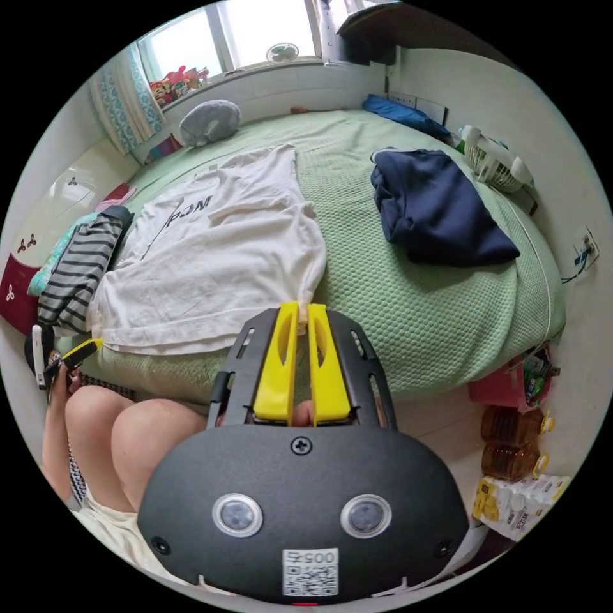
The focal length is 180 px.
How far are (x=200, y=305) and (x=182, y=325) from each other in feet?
0.137

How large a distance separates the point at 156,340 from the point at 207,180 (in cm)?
50.6

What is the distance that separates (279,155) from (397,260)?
47.0 cm

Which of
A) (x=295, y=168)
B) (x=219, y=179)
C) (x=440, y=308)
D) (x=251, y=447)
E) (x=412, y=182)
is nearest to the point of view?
(x=251, y=447)

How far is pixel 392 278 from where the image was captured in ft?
0.737

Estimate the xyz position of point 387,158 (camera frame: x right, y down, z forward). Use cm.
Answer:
(14.6, -28.3, 24.2)

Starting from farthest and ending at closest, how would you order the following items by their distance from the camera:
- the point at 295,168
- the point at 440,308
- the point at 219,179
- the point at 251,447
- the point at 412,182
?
the point at 219,179 > the point at 295,168 > the point at 412,182 > the point at 440,308 > the point at 251,447

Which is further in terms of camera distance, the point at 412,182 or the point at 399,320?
the point at 412,182

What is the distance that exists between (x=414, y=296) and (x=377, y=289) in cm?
5.4

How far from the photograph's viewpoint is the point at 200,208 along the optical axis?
34.9 cm

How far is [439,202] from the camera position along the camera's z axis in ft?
0.709

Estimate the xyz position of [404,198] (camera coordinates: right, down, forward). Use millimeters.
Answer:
(149, -174, 223)

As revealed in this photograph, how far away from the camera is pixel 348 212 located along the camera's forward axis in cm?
27.0

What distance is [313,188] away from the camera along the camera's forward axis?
300 mm

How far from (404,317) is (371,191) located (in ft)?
0.842

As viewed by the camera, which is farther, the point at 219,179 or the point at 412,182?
the point at 219,179

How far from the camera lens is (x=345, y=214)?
26.8 centimetres

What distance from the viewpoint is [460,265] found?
0.701ft

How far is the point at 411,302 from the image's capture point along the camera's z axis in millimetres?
211

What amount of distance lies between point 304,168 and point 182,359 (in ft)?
1.503

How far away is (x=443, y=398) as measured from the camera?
0.581 meters

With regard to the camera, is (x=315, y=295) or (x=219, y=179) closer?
(x=315, y=295)

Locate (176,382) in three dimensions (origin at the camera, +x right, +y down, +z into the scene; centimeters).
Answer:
(-21.9, 12.0, 23.1)
